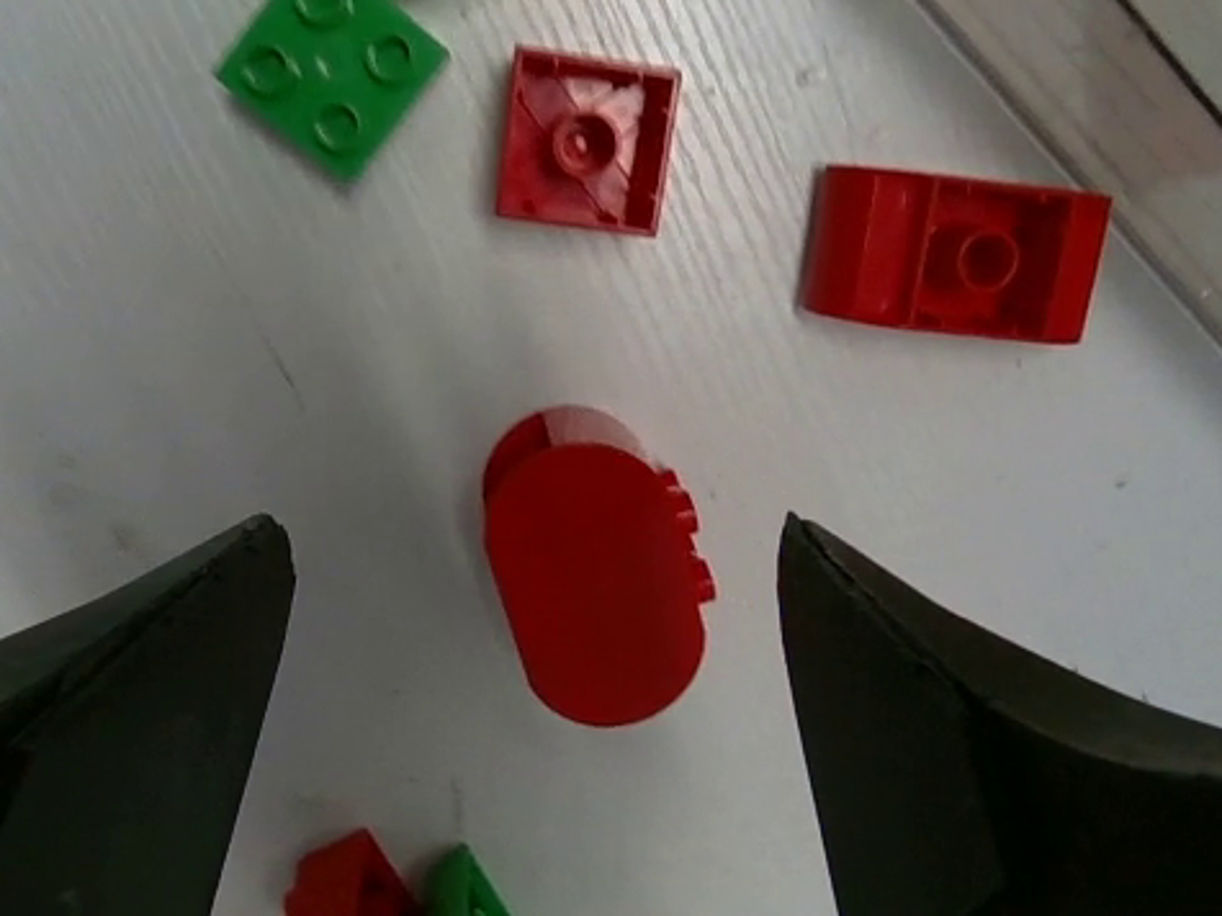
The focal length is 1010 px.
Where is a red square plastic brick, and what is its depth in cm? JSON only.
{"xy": [587, 129], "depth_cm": 19.4}
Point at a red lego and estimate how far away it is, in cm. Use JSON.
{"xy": [914, 250], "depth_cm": 20.4}
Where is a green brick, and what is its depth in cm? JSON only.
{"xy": [330, 65], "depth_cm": 18.5}
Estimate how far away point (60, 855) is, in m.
0.083
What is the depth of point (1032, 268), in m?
0.210
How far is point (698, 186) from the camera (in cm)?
21.7
